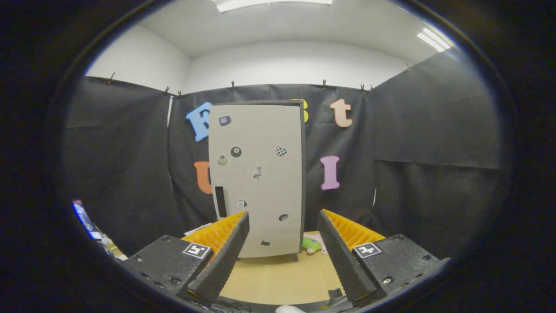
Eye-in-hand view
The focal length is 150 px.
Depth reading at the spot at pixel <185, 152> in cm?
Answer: roughly 109.1 cm
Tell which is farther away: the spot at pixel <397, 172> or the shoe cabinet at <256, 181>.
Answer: the spot at pixel <397, 172>
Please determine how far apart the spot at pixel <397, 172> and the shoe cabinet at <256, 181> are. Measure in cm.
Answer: roughly 103.0 cm
